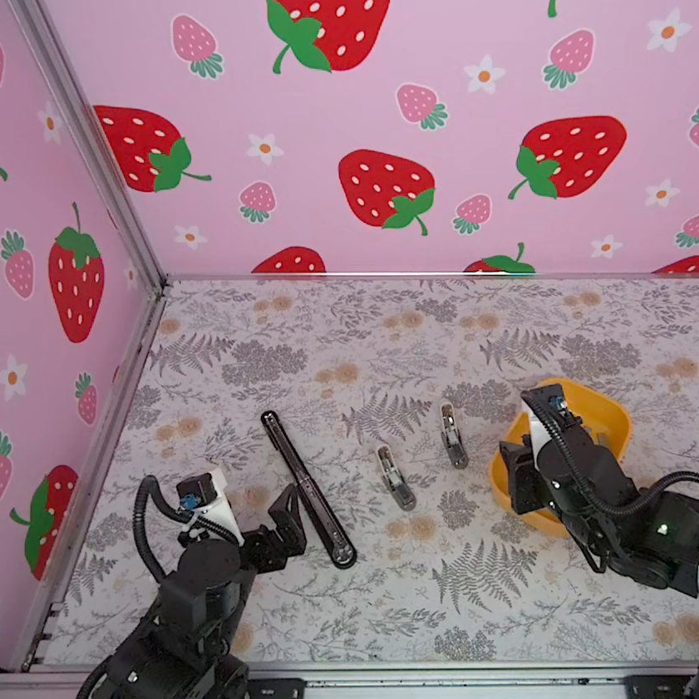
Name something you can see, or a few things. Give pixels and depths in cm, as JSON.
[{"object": "beige mini stapler", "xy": [451, 436], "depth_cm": 98.7}]
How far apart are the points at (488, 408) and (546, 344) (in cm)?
18.3
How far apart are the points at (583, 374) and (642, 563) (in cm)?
57.3
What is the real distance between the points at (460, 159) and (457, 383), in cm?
39.7
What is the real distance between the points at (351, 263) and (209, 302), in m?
0.294
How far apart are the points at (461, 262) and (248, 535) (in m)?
0.743
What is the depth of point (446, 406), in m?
0.969
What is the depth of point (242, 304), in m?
1.200
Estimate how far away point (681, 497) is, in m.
0.570
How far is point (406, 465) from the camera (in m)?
0.971
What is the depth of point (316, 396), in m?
1.062
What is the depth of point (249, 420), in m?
1.032
